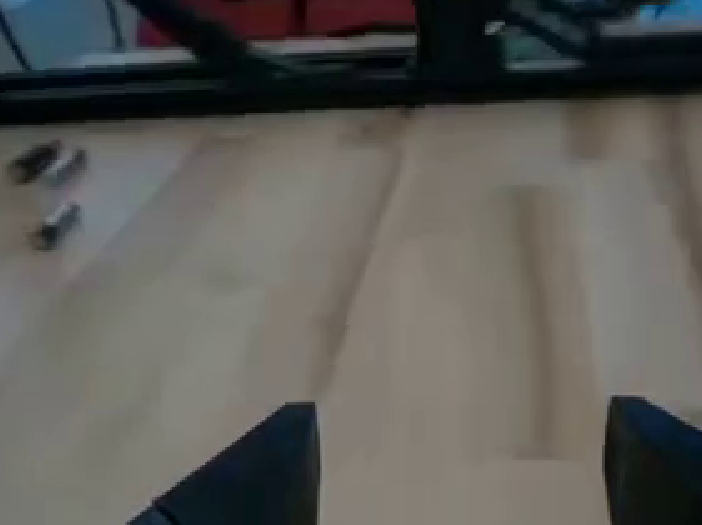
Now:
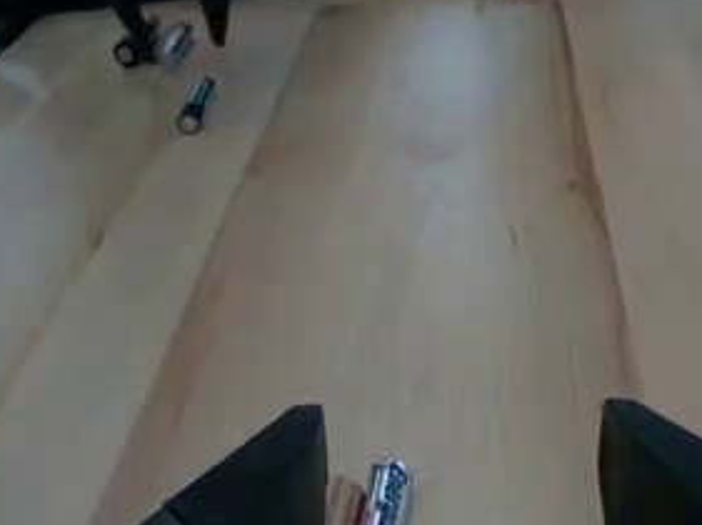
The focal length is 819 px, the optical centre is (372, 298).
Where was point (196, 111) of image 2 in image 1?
[50, 232]
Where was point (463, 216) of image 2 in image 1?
[225, 343]
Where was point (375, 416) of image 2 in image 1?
[67, 517]
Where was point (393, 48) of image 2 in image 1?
[244, 183]
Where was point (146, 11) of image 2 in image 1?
[55, 133]
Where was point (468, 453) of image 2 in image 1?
out of view
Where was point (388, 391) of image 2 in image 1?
[88, 495]
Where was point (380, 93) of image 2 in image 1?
[214, 224]
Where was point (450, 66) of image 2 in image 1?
[283, 203]
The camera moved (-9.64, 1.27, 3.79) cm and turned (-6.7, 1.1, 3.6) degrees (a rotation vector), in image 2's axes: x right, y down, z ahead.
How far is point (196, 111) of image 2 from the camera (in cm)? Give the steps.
In image 1: (50, 232)
Lens distortion: small
Corrected for the turn = (50, 232) rotated by (6.7, -1.1, -3.6) degrees = (20, 155)
Shift in x = 20 − 196 = -176 px
Pixels from centre = 20 − 372 = -352 px
Depth = (focal length × move right − pixels from centre × move ahead) ÷ shift = (819 × (-9.64) − (-352) × 3.79) ÷ (-176) = (-7895.16 − (-1334.08)) ÷ (-176) = -6561.08 ÷ (-176) = 37.3 cm
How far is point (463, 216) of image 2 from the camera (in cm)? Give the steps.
In image 1: (225, 343)
Lens distortion: small
Corrected for the turn = (225, 343) rotated by (6.7, -1.1, -3.6) degrees = (209, 257)
Shift in x = 209 − 463 = -254 px
Pixels from centre = 209 − 372 = -163 px
Depth = (focal length × move right − pixels from centre × move ahead) ÷ shift = (819 × (-9.64) − (-163) × 3.79) ÷ (-254) = (-7895.16 − (-617.77)) ÷ (-254) = -7277.39 ÷ (-254) = 28.7 cm
